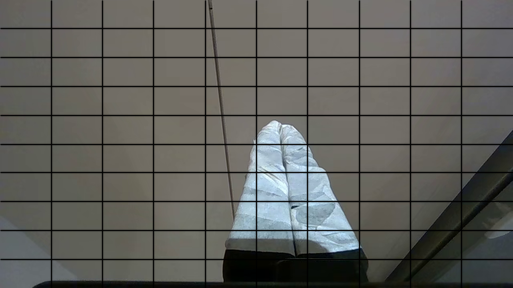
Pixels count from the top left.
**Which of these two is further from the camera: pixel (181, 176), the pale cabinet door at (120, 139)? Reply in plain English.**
Between pixel (181, 176) and the pale cabinet door at (120, 139), the more distant from the lens is pixel (181, 176).

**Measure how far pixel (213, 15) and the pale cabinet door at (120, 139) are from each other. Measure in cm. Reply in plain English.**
The actual distance between pixel (213, 15) and the pale cabinet door at (120, 139) is close to 26.0 cm.

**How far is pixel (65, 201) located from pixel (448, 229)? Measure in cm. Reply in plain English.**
The 3D distance between pixel (65, 201) and pixel (448, 229) comes to 97.0 cm.

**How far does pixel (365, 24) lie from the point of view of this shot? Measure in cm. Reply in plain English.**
In camera coordinates, pixel (365, 24) has a depth of 38.5 cm.

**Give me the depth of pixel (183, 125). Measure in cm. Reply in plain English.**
Measured from the camera, pixel (183, 125) is 45.3 cm away.

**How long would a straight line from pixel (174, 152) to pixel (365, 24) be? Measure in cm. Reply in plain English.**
The Euclidean distance from pixel (174, 152) to pixel (365, 24) measures 37.9 cm.

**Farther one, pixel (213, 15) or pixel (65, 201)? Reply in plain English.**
Measured from the camera, the farther of pixel (213, 15) and pixel (65, 201) is pixel (65, 201).

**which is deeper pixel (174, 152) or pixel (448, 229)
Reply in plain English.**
Of the pair pixel (174, 152) and pixel (448, 229), the one farther out is pixel (448, 229).

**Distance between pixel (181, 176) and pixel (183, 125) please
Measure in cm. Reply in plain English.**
The vector from pixel (181, 176) to pixel (183, 125) has a length of 12.4 cm.

